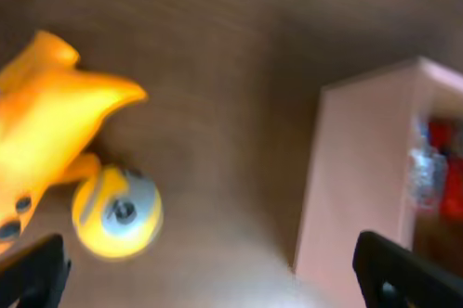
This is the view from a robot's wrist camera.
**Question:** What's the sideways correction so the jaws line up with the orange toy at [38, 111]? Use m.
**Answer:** left 0.092 meters

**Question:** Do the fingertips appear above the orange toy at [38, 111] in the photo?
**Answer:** no

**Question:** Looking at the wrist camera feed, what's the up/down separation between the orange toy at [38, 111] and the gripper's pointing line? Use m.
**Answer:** up 0.016 meters

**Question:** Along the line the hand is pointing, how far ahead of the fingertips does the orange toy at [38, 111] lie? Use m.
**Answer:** 0.079 meters

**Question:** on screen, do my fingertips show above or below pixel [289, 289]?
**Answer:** above

